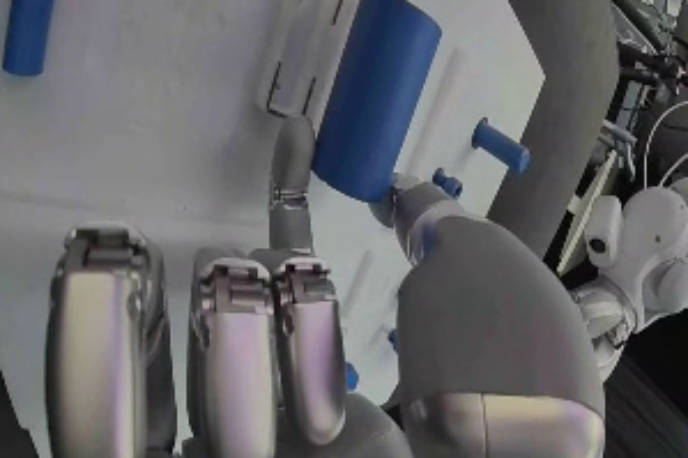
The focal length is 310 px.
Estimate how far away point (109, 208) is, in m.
0.11
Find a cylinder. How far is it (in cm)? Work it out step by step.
Pixel: (376, 90)
Opposite edges: (334, 83), (415, 110)
Apparent size = sqrt((415 - 334)**2 + (110 - 83)**2) = 85 px
Physical size ~ 3.1 cm
Depth = focal length * physical size / apparent size = 310 * 3.1 / 85 = 11.3 cm
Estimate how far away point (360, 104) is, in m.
0.11
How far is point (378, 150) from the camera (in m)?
0.11
